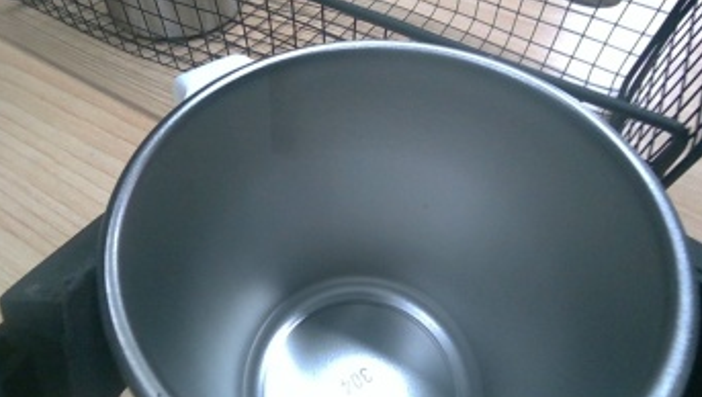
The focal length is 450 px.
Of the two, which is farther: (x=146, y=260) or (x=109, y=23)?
(x=109, y=23)

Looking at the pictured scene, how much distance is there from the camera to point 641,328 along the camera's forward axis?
0.221 ft

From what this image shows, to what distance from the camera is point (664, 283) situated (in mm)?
65

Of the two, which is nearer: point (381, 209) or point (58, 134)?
point (381, 209)

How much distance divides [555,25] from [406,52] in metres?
0.25

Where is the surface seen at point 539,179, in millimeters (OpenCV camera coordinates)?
(37, -4, 88)

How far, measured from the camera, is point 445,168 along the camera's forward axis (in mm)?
99

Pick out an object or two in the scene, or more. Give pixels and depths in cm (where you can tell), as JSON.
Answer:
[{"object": "steel cup", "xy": [398, 252], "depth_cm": 11.5}, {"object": "white handle", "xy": [207, 72]}]

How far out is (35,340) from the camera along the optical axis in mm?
59

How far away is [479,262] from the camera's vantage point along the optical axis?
10.2 centimetres

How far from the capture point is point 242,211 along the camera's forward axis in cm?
9.5

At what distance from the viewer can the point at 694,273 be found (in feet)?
0.21

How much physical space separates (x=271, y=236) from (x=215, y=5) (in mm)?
215

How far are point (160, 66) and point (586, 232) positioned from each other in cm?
24.4

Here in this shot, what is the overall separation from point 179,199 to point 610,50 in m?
0.31

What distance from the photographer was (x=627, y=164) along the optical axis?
0.241 ft

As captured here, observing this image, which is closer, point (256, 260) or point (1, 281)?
point (256, 260)

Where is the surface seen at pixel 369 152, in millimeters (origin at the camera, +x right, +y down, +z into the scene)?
(4, -10, 100)
